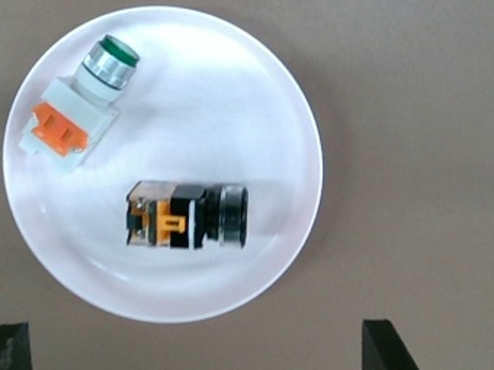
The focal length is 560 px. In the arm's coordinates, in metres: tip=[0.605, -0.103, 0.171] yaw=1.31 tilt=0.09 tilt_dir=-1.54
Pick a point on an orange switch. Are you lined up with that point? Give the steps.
Orange switch: pixel (188, 218)
Where the gripper would land: (235, 196)
Gap right in the picture ~ -0.024 m
Gap up in the picture ~ -0.010 m
Picture right, in the arm's axes = (cos(yaw), sin(yaw)) = (cos(1.31), sin(1.31)) = (0.258, 0.966)
Picture up, in the arm's axes = (-sin(yaw), cos(yaw)) = (-0.966, 0.258)
Move = gap right * picture right + gap up * picture up = -0.024 * (0.258, 0.966) + (-0.010) * (-0.966, 0.258) = (0.003, -0.026) m
Target = tip + move = (0.605, -0.103) + (0.003, -0.026) = (0.608, -0.129) m
Distance to move = sqrt(0.003**2 + (-0.026)**2) = 0.026 m
Lined up (within 0.02 m)? 0.026 >= 0.02, so no
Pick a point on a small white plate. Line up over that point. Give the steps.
Small white plate: pixel (253, 74)
Where the gripper would land: (235, 196)
Gap right in the picture ~ 0.009 m
Gap up in the picture ~ 0.066 m
Picture right, in the arm's axes = (cos(yaw), sin(yaw)) = (cos(1.31), sin(1.31)) = (0.258, 0.966)
Picture up, in the arm's axes = (-sin(yaw), cos(yaw)) = (-0.966, 0.258)
Move = gap right * picture right + gap up * picture up = 0.009 * (0.258, 0.966) + 0.066 * (-0.966, 0.258) = (-0.061, 0.026) m
Target = tip + move = (0.605, -0.103) + (-0.061, 0.026) = (0.544, -0.077) m
Distance to move = sqrt((-0.061)**2 + 0.026**2) = 0.066 m
Lined up before the move (within 0.02 m)? 0.066 >= 0.02, so no
